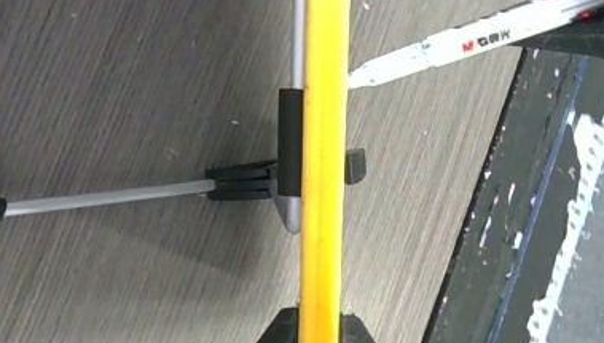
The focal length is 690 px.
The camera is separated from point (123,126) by 27 cm.
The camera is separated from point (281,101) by 29 cm.
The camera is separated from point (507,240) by 44 cm.
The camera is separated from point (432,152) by 39 cm.
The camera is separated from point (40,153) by 25 cm.
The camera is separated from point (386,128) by 36 cm.
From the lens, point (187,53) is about 28 cm away.
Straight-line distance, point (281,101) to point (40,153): 10 cm.
